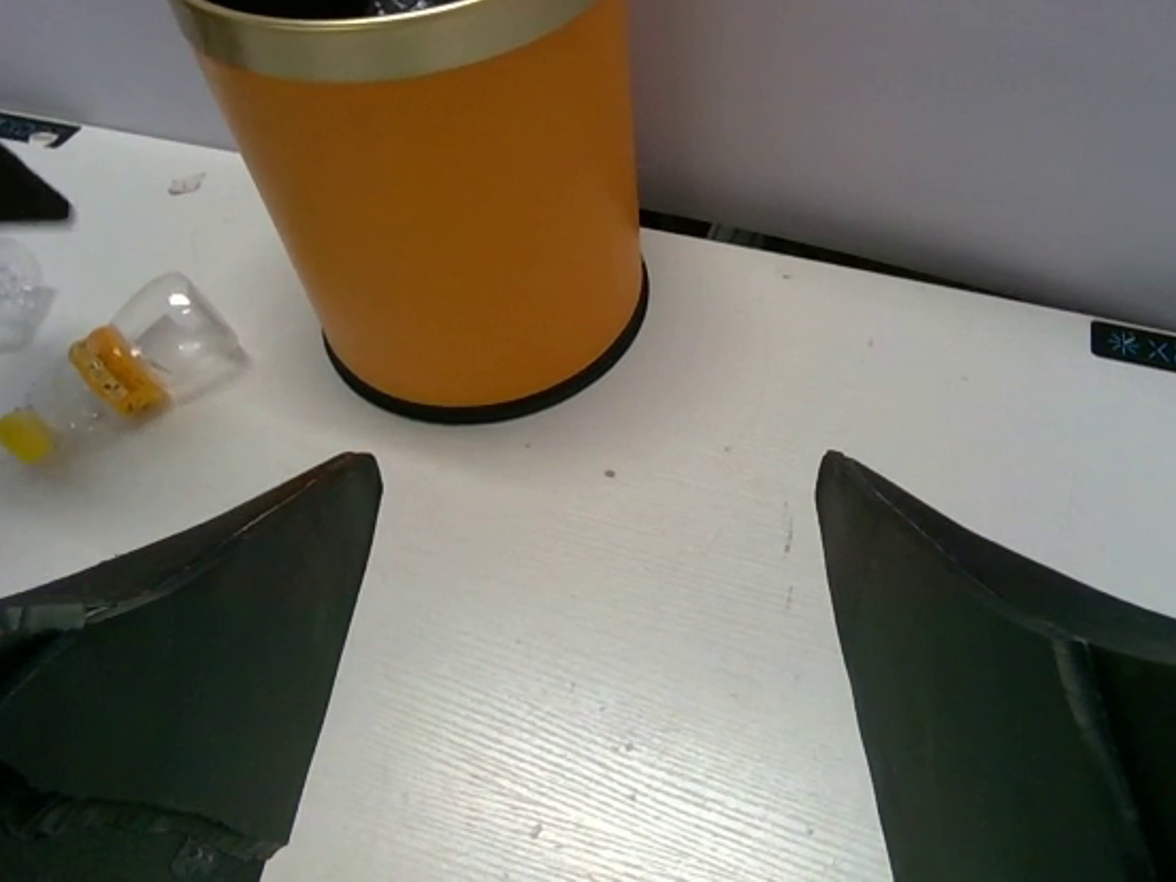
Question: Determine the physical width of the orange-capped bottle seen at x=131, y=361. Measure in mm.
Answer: 65 millimetres

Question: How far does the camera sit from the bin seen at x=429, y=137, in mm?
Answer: 377 millimetres

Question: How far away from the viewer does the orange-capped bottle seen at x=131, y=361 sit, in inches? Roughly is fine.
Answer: 21 inches

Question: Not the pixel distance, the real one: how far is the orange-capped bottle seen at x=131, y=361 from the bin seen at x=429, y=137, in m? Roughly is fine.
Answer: 0.28 metres

